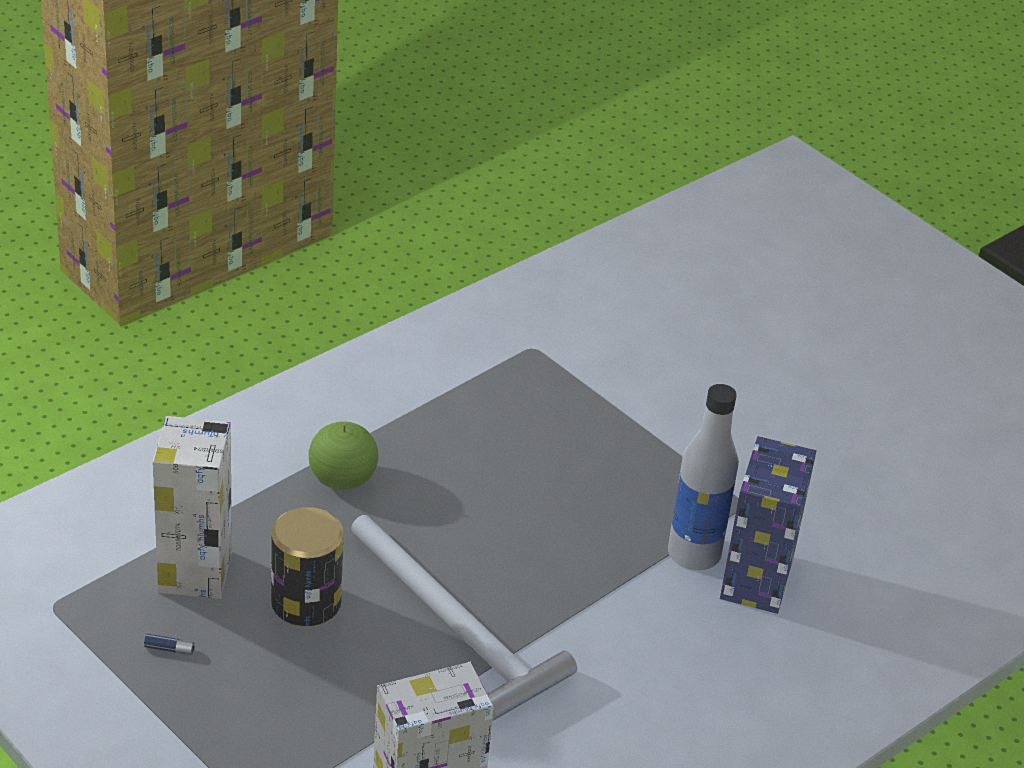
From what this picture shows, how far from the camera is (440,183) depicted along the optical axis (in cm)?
432.9

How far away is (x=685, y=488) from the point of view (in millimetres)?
2412

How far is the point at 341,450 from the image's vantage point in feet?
8.147

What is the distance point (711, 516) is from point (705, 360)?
14.72 inches

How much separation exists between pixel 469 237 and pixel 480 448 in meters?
1.642

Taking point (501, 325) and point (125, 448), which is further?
point (501, 325)

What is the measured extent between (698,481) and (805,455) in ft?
0.382

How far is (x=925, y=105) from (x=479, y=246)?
1.080 metres

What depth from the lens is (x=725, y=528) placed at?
245.5 centimetres

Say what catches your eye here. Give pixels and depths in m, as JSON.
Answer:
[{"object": "bottle", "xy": [706, 486], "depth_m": 2.393}, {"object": "can", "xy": [306, 566], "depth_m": 2.305}]

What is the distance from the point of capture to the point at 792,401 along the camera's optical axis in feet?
8.881

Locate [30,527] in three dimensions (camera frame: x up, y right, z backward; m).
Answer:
(-0.156, -0.523, -2.453)

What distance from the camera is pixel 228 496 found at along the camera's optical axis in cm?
236.5

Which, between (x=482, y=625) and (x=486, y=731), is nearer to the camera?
(x=486, y=731)

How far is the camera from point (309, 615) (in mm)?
2353

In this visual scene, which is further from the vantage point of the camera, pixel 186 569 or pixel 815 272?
pixel 815 272

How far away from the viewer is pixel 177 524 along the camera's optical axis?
2322 millimetres

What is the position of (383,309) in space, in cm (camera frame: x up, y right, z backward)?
(13.3, -22.9, -402.4)
